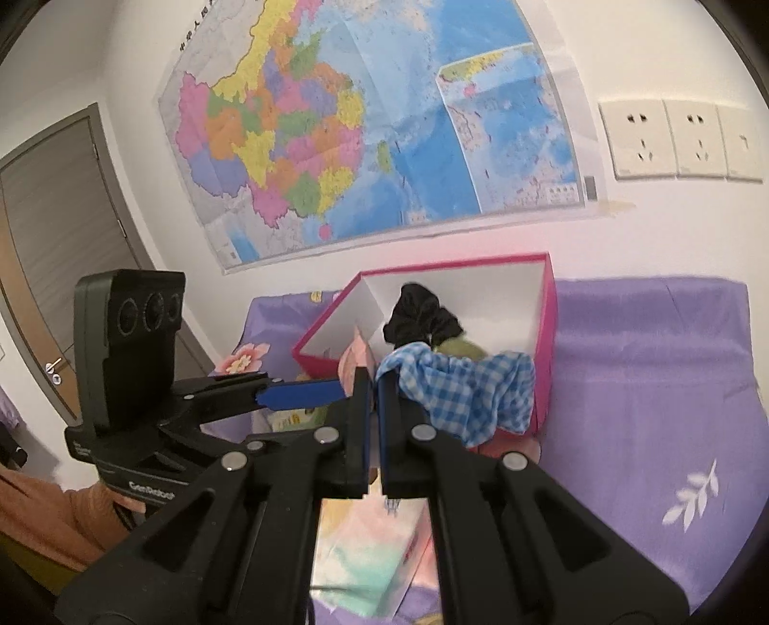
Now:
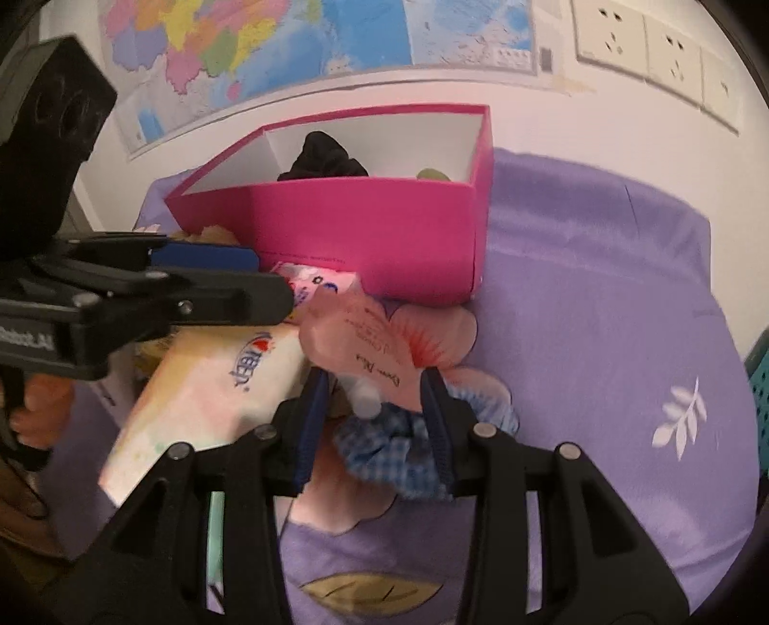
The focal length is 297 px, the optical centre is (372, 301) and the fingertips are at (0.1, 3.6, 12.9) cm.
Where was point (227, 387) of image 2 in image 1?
[381, 513]
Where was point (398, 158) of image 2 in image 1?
[480, 304]
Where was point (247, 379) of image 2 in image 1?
[395, 509]
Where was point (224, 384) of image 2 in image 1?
[379, 511]
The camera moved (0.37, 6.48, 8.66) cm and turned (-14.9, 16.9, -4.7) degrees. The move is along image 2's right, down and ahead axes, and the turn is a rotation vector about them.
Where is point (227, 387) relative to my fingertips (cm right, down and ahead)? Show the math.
Same point in image 1: (381, 513)
Lens distortion: too large to triangulate
Depth: about 11.3 cm
Right of the camera: about -6.3 cm
Down from the camera: about 3.7 cm
Offset = (right, down, depth) - fingertips = (-6.3, 3.7, 11.3) - (0.1, 3.6, 12.9) = (-6.4, 0.1, -1.6) cm
Between the fingers? no
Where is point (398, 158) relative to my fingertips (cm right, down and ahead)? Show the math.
Same point in image 1: (480, 304)
Lens distortion: too large to triangulate
Depth: about 30.0 cm
Right of the camera: about 2.9 cm
Down from the camera: about -15.8 cm
Offset = (right, down, depth) - fingertips = (2.9, -15.8, 30.0) - (0.1, 3.6, 12.9) = (2.8, -19.4, 17.1) cm
Between the fingers? no
